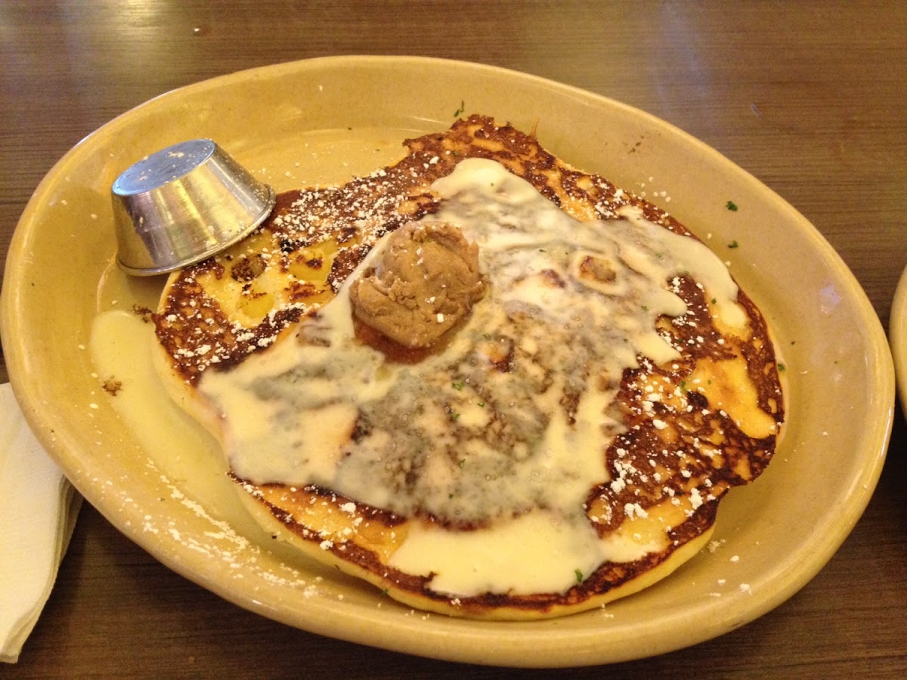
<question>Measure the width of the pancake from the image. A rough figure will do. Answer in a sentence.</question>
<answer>The span of the pancake from edge to edge is 0.21 m.</answer>
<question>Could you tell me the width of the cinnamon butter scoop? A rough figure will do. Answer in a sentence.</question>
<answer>A grasp on the cinnamon butter scoop requires a jaw opening of about 0.05 m.</answer>
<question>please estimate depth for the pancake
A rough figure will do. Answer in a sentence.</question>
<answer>The pancake is at a depth of 0.28 m.</answer>
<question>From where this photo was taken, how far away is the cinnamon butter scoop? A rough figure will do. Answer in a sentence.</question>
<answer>The image puts the cinnamon butter scoop at a depth of 0.29 m.</answer>
